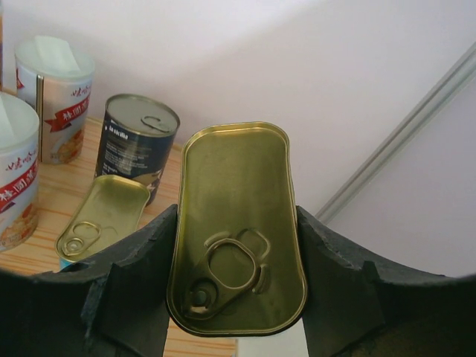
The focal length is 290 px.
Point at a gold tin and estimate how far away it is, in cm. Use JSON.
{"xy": [236, 282], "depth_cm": 10.9}
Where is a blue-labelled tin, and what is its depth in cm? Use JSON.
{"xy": [139, 126], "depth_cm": 27.8}
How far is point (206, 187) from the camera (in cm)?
13.4
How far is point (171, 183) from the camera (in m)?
0.39
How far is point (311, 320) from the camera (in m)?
0.11
